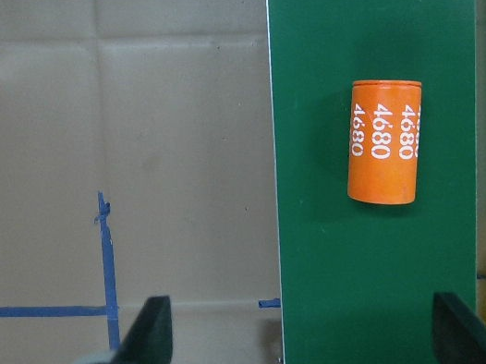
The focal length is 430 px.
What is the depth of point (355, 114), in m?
0.294
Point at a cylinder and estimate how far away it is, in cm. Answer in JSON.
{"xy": [386, 105], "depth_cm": 28.0}
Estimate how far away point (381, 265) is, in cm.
32.2
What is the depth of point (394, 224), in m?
0.319
